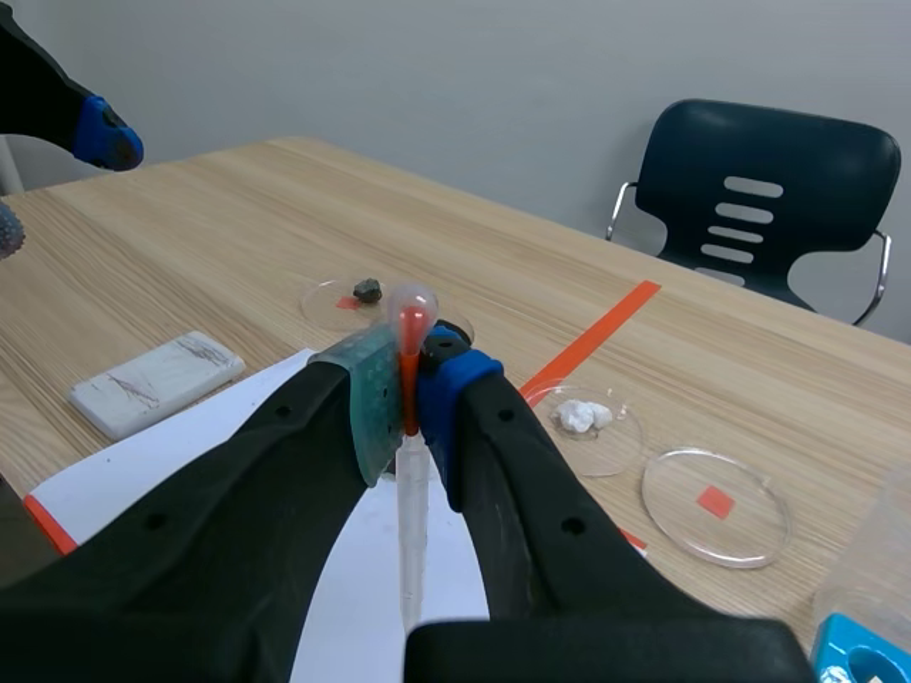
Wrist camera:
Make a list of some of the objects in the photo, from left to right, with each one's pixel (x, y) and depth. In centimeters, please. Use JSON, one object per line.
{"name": "blue plastic object", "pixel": [101, 138], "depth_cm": 24.9}
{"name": "clear petri dish", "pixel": [330, 305], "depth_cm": 51.3}
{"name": "white paper sheet", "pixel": [353, 629], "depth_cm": 27.3}
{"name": "blue plastic object", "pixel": [439, 393], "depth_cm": 10.5}
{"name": "white rock", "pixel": [575, 416], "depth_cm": 39.5}
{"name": "clear petri dish", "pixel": [611, 450], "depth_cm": 38.8}
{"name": "clear petri dish", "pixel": [723, 511], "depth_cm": 35.0}
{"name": "black chair", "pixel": [743, 192], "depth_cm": 113.0}
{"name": "clear plastic cup", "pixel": [870, 584], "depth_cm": 26.9}

